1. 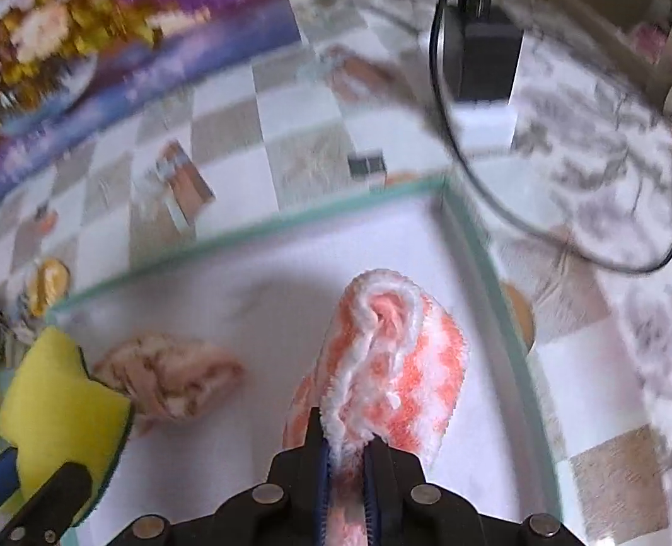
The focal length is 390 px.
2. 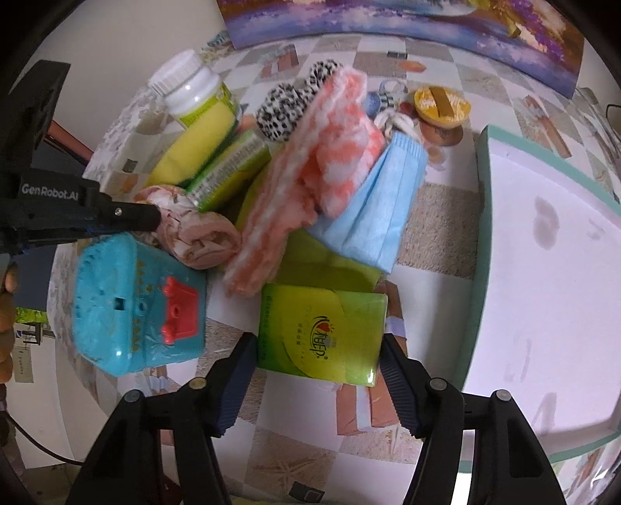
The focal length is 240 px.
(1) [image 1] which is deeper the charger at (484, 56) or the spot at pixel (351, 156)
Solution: The spot at pixel (351, 156)
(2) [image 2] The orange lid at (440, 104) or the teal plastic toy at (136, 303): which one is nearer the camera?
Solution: The teal plastic toy
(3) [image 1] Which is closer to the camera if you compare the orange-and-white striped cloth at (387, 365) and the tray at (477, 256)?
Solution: The orange-and-white striped cloth
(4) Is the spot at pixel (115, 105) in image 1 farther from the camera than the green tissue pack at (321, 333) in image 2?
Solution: Yes
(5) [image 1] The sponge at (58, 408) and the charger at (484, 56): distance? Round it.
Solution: 29 cm
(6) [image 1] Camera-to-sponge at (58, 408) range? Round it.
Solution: 13 cm
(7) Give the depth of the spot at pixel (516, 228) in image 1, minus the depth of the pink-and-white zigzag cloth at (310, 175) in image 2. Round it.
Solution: 12 cm
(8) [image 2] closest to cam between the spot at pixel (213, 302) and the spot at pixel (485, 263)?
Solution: The spot at pixel (485, 263)
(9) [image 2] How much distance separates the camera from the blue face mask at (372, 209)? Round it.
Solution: 13 cm
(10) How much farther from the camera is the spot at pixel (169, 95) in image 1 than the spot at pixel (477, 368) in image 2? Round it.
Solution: 24 cm
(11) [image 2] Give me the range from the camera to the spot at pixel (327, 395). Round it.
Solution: 14 cm
